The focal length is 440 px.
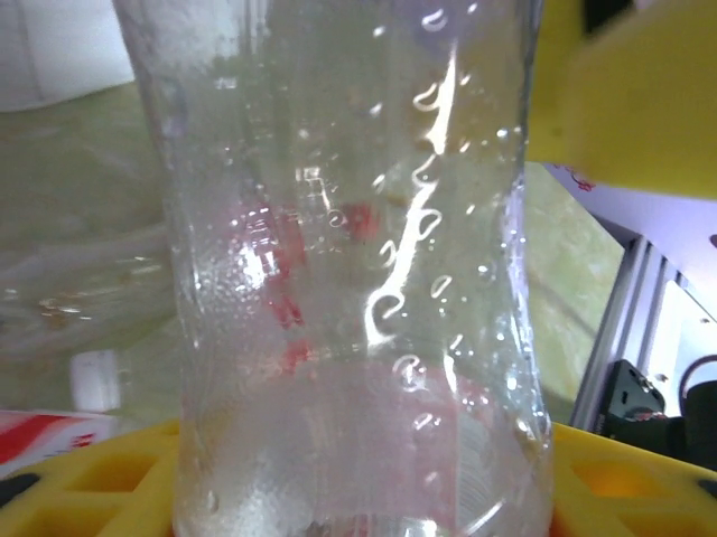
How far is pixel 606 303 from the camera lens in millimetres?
504

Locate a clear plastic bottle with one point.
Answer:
(347, 280)

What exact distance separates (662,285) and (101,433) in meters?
0.638

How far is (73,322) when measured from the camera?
0.859 feet

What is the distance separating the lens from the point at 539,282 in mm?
464

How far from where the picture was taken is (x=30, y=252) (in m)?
0.266

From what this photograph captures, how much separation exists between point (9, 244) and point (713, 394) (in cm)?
49.7

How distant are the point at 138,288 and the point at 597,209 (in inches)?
23.00

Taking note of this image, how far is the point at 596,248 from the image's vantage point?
0.536 metres

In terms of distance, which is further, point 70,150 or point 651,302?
point 651,302

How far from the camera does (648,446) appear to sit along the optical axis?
360mm

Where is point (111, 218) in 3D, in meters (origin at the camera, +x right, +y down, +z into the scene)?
(-0.167, -0.033, 0.296)

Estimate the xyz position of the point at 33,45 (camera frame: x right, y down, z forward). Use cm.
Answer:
(-19.8, -13.6, 26.6)

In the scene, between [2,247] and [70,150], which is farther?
[70,150]

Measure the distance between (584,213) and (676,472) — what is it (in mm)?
573

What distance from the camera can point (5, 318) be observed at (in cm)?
24.8

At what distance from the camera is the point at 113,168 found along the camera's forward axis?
31.0 centimetres

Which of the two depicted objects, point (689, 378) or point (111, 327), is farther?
point (689, 378)
